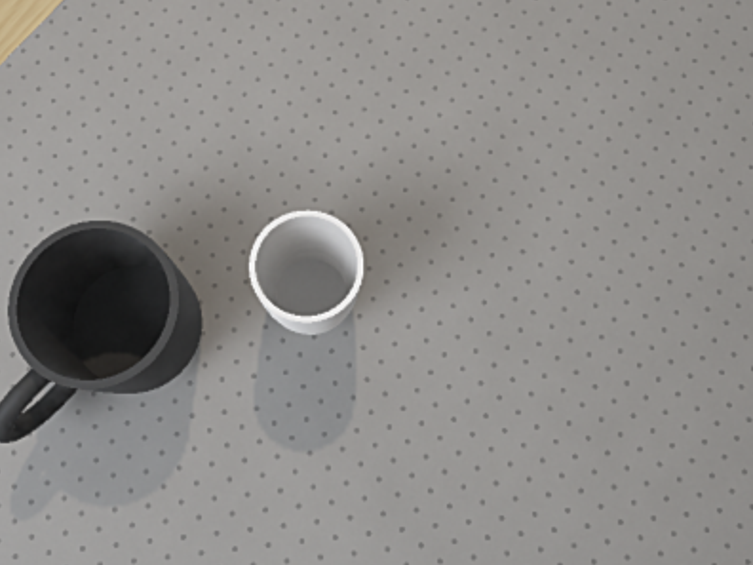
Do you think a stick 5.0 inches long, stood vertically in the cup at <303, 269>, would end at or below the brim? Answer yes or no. No.
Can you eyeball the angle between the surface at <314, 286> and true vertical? 90 degrees.
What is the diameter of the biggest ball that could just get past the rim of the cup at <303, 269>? 1.7 inches.
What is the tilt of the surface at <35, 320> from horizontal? 89 degrees.
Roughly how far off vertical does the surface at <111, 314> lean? 90 degrees.
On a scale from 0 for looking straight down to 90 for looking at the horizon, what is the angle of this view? 11 degrees.
